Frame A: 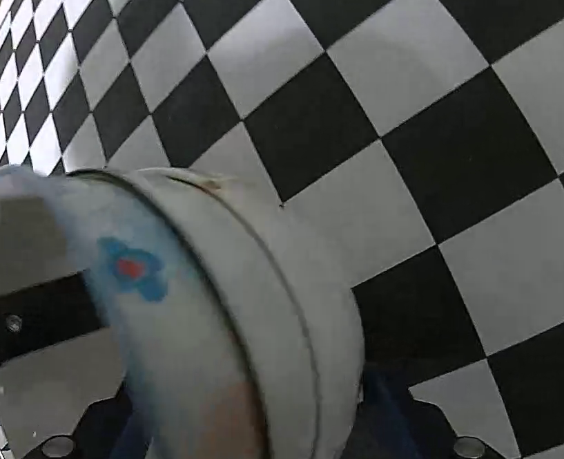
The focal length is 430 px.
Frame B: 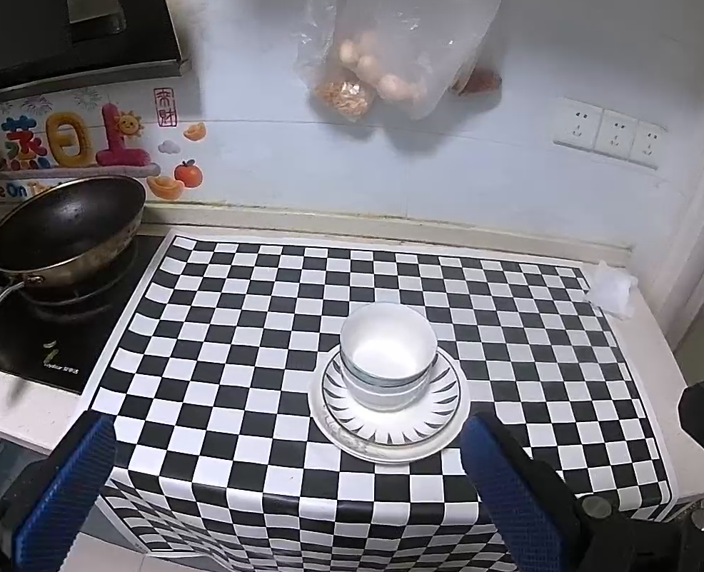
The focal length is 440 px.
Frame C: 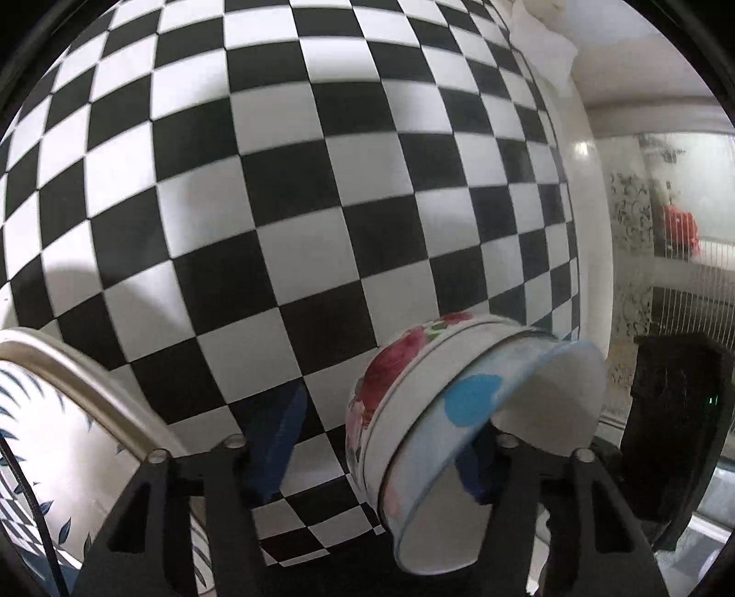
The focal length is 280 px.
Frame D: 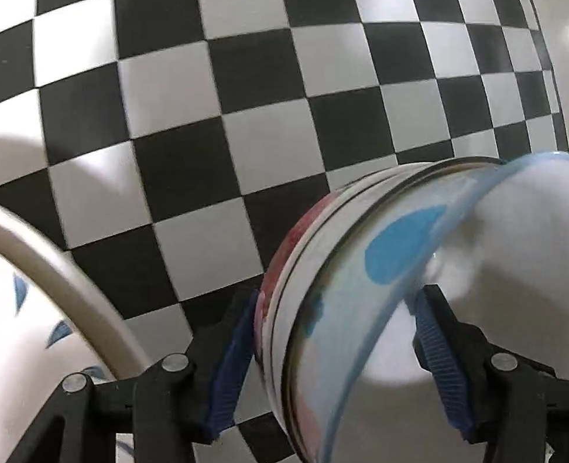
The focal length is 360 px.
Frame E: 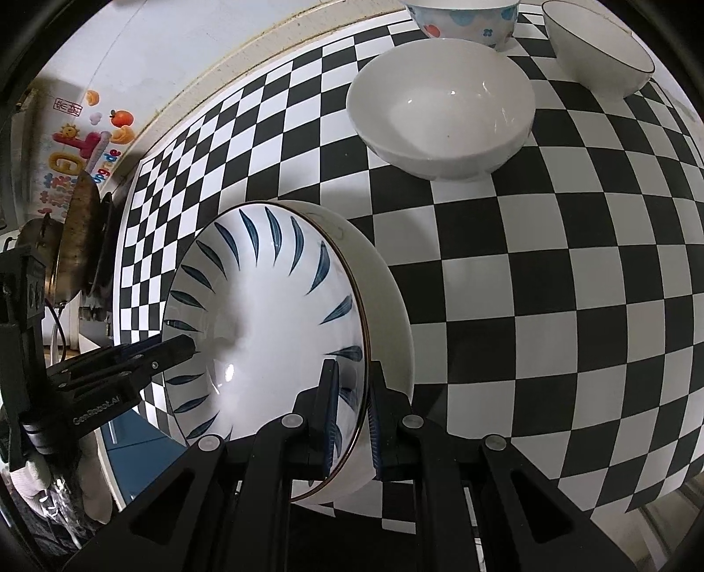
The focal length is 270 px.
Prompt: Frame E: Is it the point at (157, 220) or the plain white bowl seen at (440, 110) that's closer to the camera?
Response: the plain white bowl seen at (440, 110)

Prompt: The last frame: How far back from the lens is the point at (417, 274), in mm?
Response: 155 mm

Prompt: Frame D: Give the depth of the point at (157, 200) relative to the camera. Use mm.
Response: 145 mm

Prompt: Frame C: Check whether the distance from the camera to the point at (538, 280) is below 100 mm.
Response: no

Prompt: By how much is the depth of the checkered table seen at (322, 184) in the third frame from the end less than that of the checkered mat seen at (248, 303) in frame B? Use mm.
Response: 553 mm

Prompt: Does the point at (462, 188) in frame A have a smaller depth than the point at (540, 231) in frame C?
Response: yes

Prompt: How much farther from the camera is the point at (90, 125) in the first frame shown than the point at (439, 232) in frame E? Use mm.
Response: 52 mm

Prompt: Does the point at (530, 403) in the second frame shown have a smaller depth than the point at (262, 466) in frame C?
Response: no

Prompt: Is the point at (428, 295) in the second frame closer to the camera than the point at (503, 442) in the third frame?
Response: no

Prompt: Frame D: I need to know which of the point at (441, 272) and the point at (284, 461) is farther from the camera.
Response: the point at (284, 461)

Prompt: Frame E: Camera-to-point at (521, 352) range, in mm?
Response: 125 mm

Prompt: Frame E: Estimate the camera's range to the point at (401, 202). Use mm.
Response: 161 mm

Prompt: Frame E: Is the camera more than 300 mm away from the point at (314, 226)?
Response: no

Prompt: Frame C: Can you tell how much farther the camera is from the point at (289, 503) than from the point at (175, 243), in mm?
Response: 40 mm

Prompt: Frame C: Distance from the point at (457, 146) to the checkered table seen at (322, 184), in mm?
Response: 88 mm

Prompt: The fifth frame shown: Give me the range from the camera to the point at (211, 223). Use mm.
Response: 150 mm

